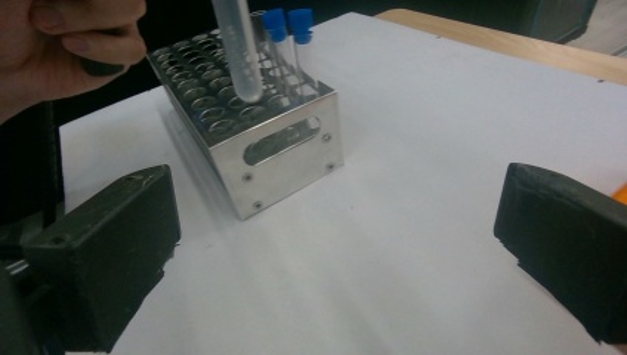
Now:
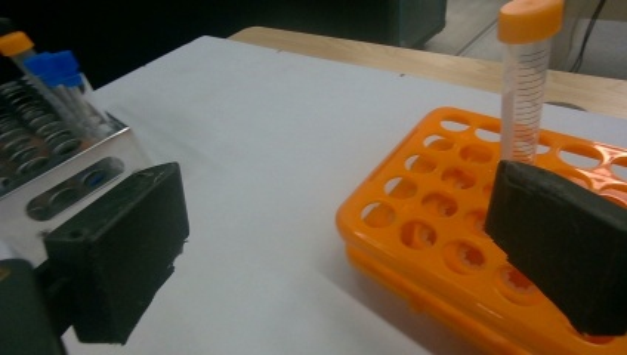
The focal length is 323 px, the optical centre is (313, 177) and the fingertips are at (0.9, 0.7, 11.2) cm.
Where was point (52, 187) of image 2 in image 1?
[267, 135]
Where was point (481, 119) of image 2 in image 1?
out of view
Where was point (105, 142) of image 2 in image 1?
[314, 102]
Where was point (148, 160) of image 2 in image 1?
[339, 126]
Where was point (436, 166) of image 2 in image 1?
out of view
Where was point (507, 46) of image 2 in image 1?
out of view
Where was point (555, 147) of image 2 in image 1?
out of view
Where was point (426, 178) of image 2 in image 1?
out of view
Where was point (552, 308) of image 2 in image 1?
out of view
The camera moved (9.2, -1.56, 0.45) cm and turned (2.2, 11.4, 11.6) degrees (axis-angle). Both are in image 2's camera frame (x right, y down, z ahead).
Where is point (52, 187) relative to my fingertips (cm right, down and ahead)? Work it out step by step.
Same point in image 1: (267, 135)
Lens distortion: small
Corrected for the turn = (267, 135) rotated by (-2.2, -11.4, -11.6) degrees = (193, 163)
Parallax in x = 193 - 52 = 141 px
Pixels from centre = 193 - 313 = -120 px
Depth = (focal length × move right - pixels from centre × move ahead) / parallax = (323 × 9.2 - (-120) × 0.45) / 141 = (2971.6 - (-54)) / 141 = 3025.6 / 141 = 21.5 cm
Right of the camera ≈ -17.6 cm
Down from the camera ≈ 0.7 cm
Offset = (right, down, depth) - fingertips = (-17.6, 0.7, 21.5) - (0.9, 0.7, 11.2) = (-18.5, 0.0, 10.3) cm
If I closed now, would that point be between the fingertips? no
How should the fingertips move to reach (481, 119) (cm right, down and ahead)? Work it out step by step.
Same point in image 1: out of view, so can't triangulate
Estimated depth ≈ 20.7 cm
Right of the camera ≈ 10.9 cm
Down from the camera ≈ -3.8 cm
Offset = (right, down, depth) - fingertips = (10.9, -3.8, 20.7) - (0.9, 0.7, 11.2) = (10.0, -4.5, 9.5) cm
If I closed now, would that point be between the fingertips? no
